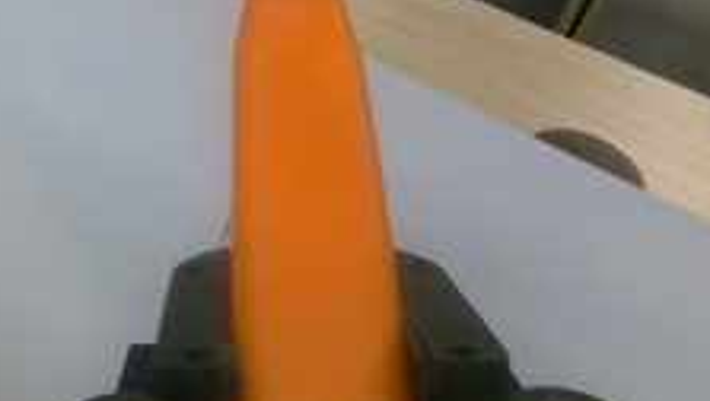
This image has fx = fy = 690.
Along the optical axis, the point at (498,151) is offset behind the point at (46,329) by 8.3 cm.
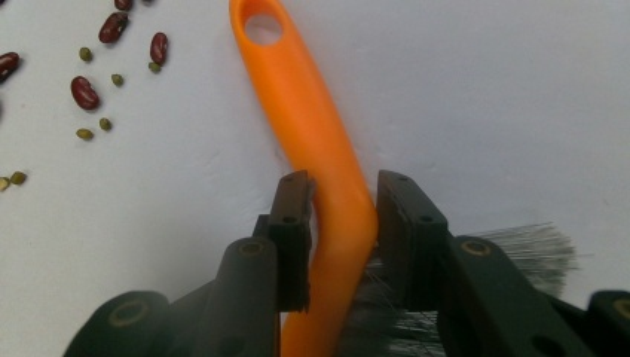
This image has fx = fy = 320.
Along the optical axis, the point at (43,17) is offset behind the point at (69,338) by 3.1 cm.
